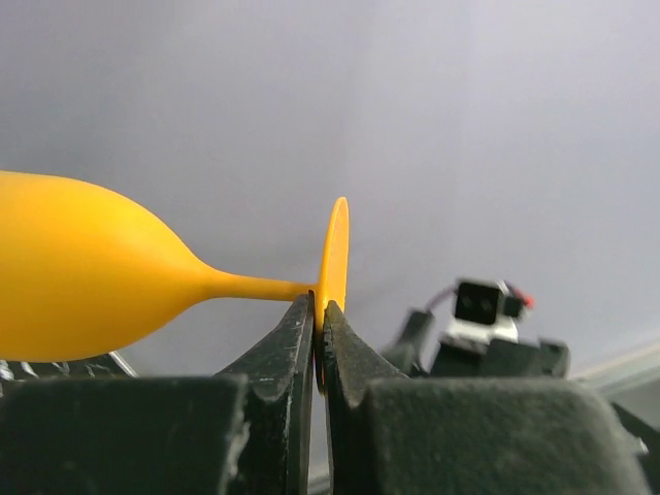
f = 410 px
**Question:** what is distance of point (308, 29) to the camera
**Answer:** Estimated at 500mm.

**Question:** what is distance of point (229, 185) to the camera
**Answer:** Estimated at 584mm.

**Question:** what is distance of point (95, 428) to the camera
**Answer:** Estimated at 31mm.

**Question:** what is distance of point (429, 54) to the camera
**Answer:** Estimated at 498mm.

**Question:** what is distance of point (622, 303) to the camera
**Answer:** Estimated at 629mm.

